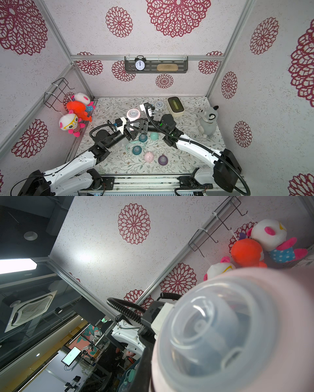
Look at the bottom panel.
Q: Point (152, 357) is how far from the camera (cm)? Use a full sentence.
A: Point (152, 357) lies at roughly 8.1 cm from the camera.
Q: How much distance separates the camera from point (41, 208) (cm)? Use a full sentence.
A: Along the camera's viewing axis, point (41, 208) is 186.8 cm out.
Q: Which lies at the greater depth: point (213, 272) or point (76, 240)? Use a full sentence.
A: Of point (213, 272) and point (76, 240), the more distant from the viewpoint is point (76, 240).
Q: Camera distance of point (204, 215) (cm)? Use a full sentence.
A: The distance between the camera and point (204, 215) comes out to 50.6 cm.
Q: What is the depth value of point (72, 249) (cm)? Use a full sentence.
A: The depth of point (72, 249) is 62.2 cm.
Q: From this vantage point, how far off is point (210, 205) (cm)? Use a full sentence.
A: The distance from the camera to point (210, 205) is 49.3 cm.
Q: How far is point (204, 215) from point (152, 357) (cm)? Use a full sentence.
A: Between point (204, 215) and point (152, 357), the distance is 61.0 cm.
